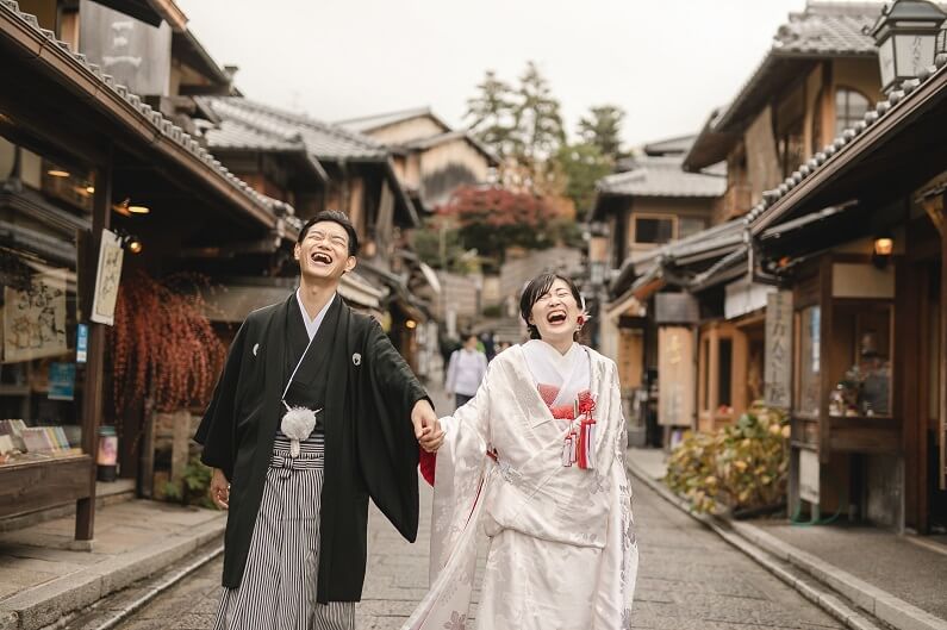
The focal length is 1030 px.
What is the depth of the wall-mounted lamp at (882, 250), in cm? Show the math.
Opposite edges: (884, 236), (881, 269)
True size ~ 33.3 cm
Apparent size = sqrt((884 - 881)**2 + (269 - 236)**2) = 33 px
Depth = focal length * true size / apparent size = 1030 * 33.3 / 33 = 1039.4 cm
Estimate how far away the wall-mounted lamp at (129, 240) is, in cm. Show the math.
Opposite edges: (115, 232), (143, 247)
True size ~ 34.4 cm
Apparent size = sqrt((143 - 115)**2 + (247 - 232)**2) = 32 px
Depth = focal length * true size / apparent size = 1030 * 34.4 / 32 = 1107.2 cm
